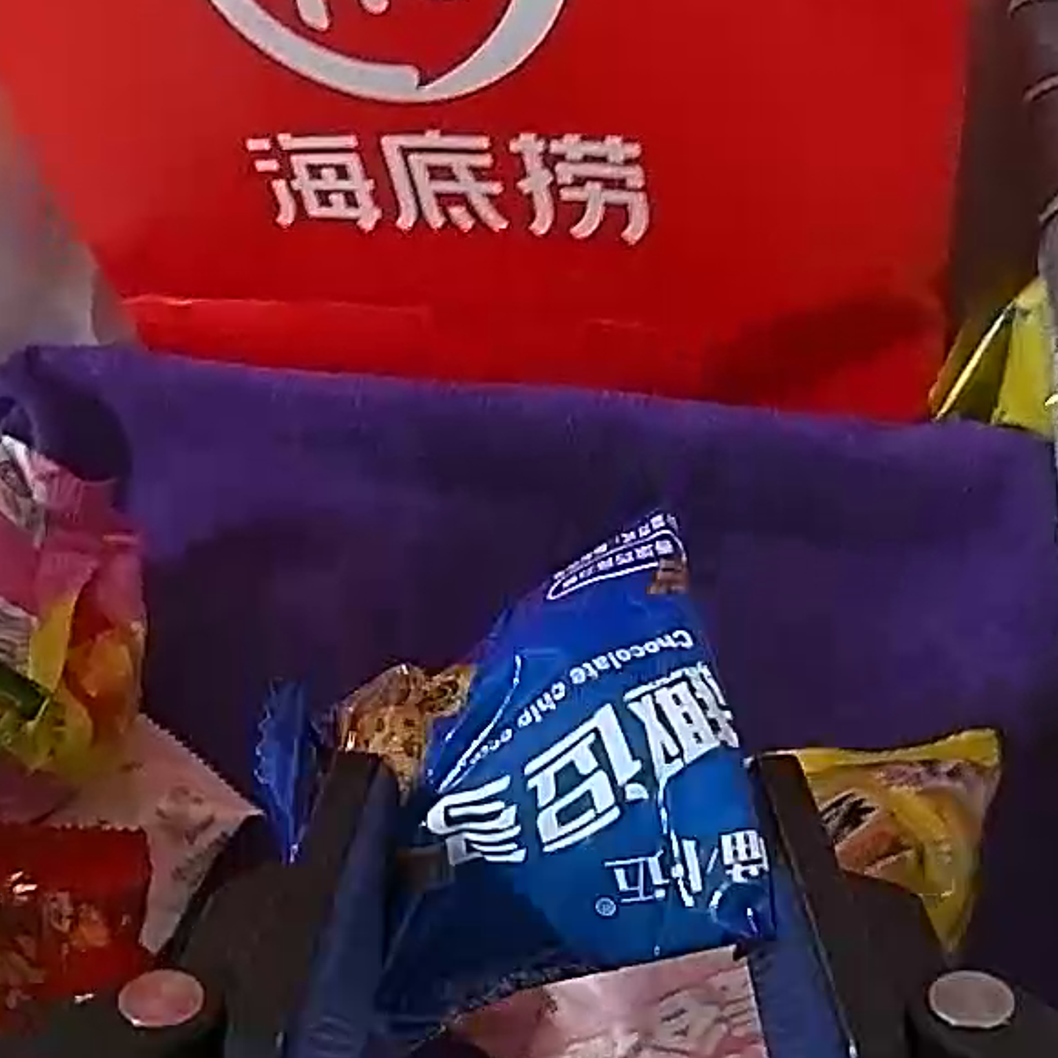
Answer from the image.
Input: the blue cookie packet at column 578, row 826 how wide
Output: About 34 millimetres across.
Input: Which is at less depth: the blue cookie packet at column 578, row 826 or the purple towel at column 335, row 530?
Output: The blue cookie packet is closest.
